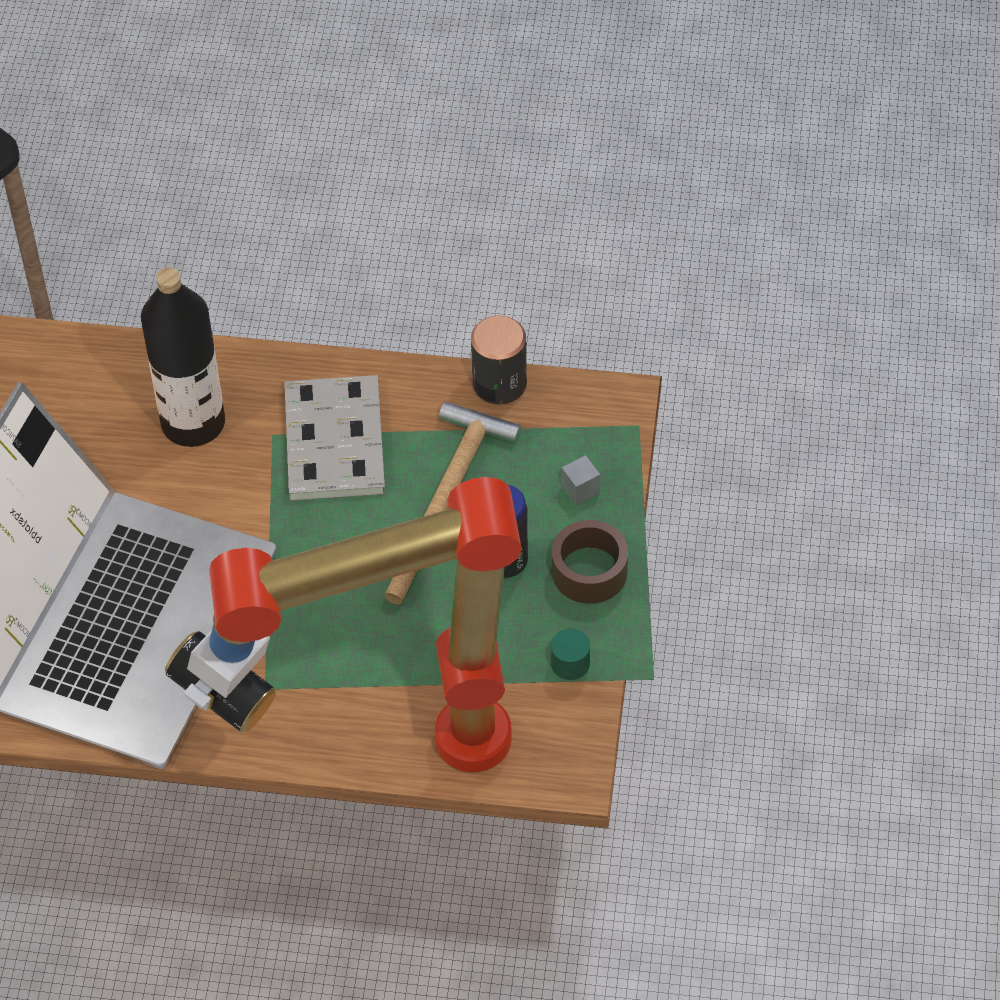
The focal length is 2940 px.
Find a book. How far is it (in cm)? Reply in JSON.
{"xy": [334, 438], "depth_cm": 395.7}
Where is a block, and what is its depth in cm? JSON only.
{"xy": [580, 480], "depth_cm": 388.0}
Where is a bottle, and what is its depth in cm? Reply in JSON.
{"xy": [182, 362], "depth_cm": 382.1}
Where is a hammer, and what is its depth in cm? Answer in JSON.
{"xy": [457, 468], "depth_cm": 391.7}
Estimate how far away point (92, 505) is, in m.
3.884
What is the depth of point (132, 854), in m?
4.390
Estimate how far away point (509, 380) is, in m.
3.961
